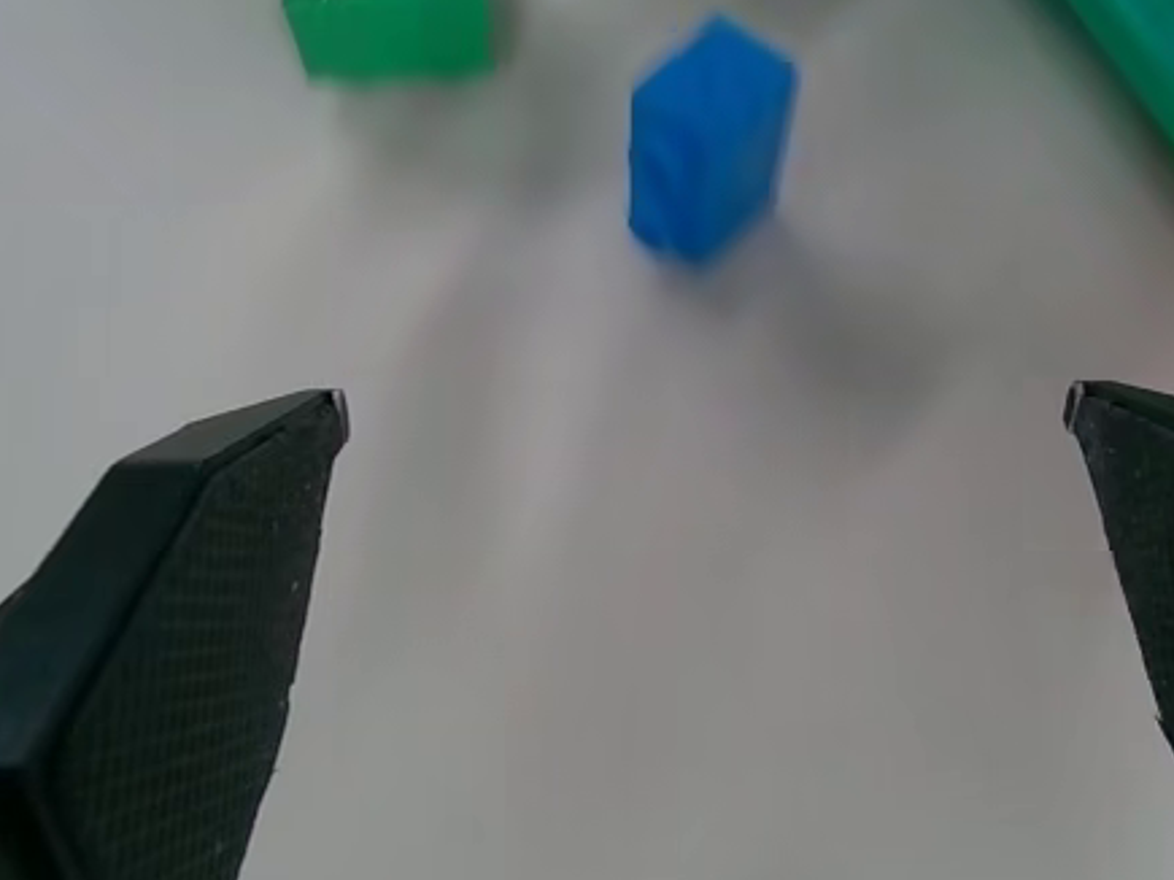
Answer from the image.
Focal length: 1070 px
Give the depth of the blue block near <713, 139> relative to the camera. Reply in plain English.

Depth: 15.0 cm.

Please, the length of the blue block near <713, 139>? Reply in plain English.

3.9 cm.

